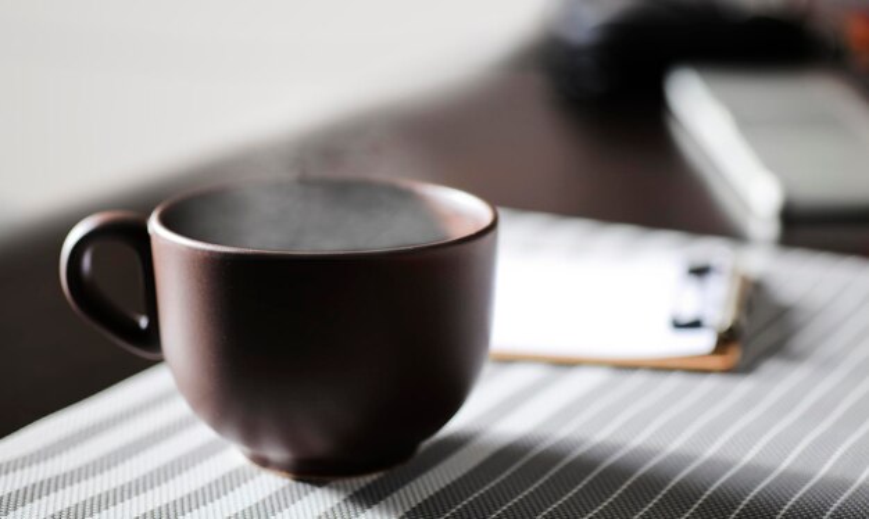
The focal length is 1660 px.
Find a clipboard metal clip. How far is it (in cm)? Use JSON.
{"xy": [710, 296], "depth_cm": 62.3}
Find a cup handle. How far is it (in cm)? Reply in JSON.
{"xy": [92, 294], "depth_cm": 49.2}
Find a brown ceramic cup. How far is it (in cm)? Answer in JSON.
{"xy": [307, 312], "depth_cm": 44.8}
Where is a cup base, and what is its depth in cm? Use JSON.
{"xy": [331, 466], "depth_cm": 47.5}
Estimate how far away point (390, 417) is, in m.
0.47
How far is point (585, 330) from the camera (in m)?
0.60
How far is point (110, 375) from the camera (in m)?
0.57
